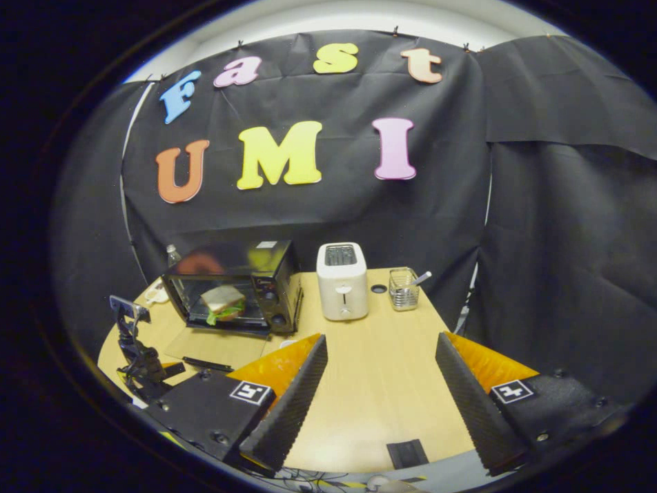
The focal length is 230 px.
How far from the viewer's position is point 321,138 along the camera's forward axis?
76.4 centimetres

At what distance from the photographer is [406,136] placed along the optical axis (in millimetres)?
727

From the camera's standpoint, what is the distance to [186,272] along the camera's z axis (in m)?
0.483

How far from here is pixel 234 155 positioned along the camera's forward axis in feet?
2.557

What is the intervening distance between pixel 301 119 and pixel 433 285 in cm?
99.2

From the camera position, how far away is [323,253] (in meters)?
0.627

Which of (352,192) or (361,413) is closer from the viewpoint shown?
(361,413)

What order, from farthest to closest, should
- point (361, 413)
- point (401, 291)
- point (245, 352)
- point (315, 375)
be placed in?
1. point (401, 291)
2. point (245, 352)
3. point (361, 413)
4. point (315, 375)

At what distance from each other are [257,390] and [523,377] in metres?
0.117

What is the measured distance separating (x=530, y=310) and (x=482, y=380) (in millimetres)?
826

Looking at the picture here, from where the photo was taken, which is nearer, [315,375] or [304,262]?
[315,375]

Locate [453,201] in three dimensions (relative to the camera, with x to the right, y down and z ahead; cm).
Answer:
(50.9, -21.6, 79.7)

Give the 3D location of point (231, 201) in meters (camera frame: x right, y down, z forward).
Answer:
(-0.398, -0.200, 0.822)

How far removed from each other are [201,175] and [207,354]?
2.455 feet

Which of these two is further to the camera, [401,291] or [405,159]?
[405,159]

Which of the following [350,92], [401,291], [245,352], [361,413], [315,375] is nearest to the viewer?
[315,375]

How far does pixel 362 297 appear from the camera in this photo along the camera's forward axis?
0.555 metres

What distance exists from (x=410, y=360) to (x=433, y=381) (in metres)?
0.081

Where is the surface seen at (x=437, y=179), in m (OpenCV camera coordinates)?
(0.425, -0.311, 0.779)

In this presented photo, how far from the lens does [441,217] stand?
2.693 ft

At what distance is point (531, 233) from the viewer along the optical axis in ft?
1.763

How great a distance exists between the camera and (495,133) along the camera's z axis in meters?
0.628

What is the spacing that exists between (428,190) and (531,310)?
67.9 cm
